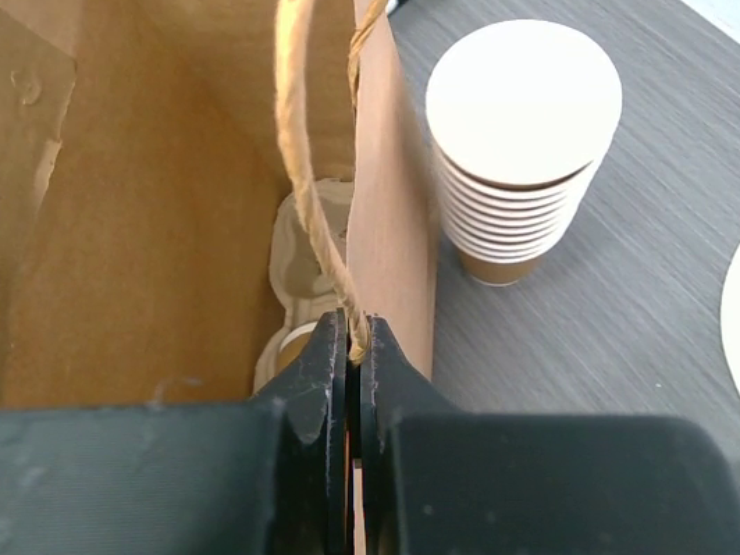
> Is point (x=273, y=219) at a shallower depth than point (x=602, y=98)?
nope
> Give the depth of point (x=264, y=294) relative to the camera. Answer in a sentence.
From the viewpoint of this photo, point (x=264, y=294) is 41.2 cm away.
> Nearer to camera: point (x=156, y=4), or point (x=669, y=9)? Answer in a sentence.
For point (x=156, y=4) versus point (x=669, y=9), closer to the camera is point (x=156, y=4).
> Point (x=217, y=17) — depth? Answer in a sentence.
Along the camera's viewing axis, point (x=217, y=17) is 26.2 cm out.
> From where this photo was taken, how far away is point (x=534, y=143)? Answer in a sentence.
The z-distance from the camera to point (x=534, y=143) is 24.2 cm.
